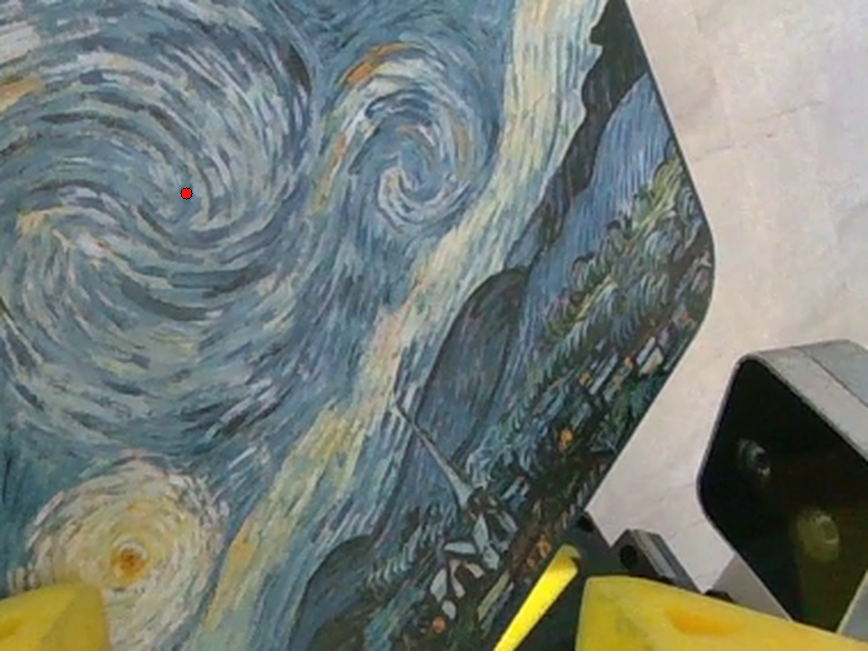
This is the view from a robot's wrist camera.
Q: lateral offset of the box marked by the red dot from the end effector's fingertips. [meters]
Left by 0.016 meters
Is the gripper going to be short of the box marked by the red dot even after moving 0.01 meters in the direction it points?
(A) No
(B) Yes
(B)
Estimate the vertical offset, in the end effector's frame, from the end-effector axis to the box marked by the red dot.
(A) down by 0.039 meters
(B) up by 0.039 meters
(B)
